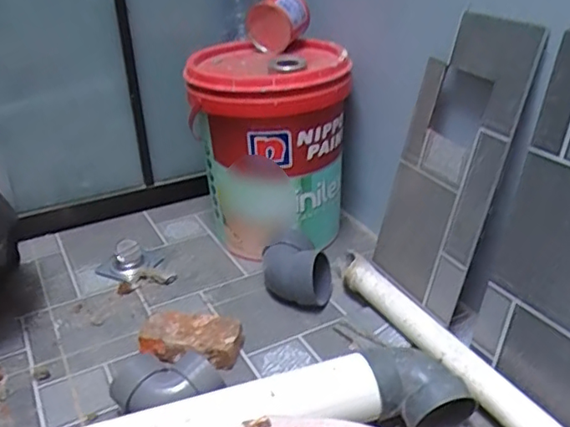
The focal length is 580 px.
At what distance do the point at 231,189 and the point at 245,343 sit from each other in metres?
0.341

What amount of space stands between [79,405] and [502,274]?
63.7 cm

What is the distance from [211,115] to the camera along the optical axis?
107.0cm

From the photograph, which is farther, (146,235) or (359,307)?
(146,235)

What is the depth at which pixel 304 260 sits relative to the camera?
3.313ft

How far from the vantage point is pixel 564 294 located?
72.5 centimetres

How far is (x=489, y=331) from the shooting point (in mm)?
833

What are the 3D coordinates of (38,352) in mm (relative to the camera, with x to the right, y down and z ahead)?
(-397, 224, 934)

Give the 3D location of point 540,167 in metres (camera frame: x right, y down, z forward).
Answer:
(0.330, -0.059, 0.747)

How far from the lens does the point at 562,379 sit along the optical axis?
73.4 cm

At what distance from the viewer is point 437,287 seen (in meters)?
0.918

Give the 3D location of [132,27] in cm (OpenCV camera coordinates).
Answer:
(-36.0, -44.0, 136.8)

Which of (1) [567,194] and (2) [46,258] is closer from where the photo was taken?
(1) [567,194]

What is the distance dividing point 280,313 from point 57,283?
459 mm

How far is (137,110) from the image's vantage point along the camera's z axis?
54.65 inches

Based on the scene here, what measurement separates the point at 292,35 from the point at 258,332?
0.619 m

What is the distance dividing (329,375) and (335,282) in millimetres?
347

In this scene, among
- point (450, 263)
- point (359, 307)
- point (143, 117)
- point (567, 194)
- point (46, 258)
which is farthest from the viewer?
point (143, 117)

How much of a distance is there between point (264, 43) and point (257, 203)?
38.8cm

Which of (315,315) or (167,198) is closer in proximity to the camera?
(315,315)

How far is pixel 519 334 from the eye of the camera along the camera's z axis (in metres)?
0.789

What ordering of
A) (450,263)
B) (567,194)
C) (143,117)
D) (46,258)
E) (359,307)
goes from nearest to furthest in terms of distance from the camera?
(567,194), (450,263), (359,307), (46,258), (143,117)

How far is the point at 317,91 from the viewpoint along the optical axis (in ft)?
3.485
